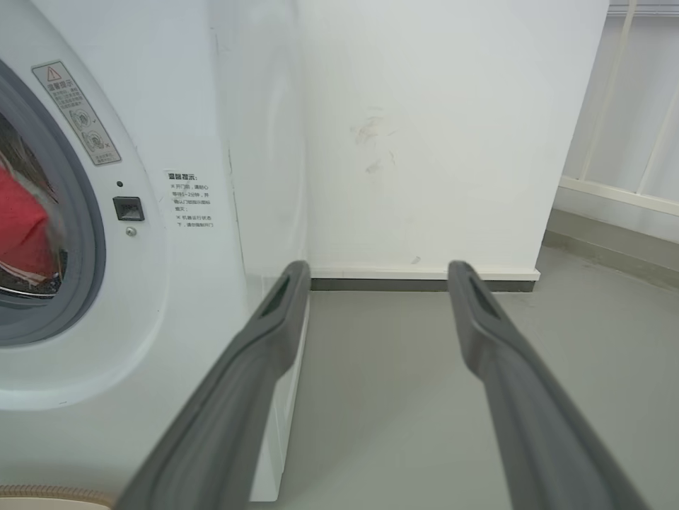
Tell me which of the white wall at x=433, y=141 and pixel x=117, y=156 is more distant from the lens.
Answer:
the white wall at x=433, y=141
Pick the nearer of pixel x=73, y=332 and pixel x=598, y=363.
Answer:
pixel x=73, y=332
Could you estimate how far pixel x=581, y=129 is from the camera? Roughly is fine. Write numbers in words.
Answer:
one thousand two hundred eighty-nine millimetres
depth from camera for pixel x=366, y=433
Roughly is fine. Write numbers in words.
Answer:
six hundred forty-three millimetres
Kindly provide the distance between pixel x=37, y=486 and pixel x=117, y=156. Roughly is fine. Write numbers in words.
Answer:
four hundred twenty-three millimetres
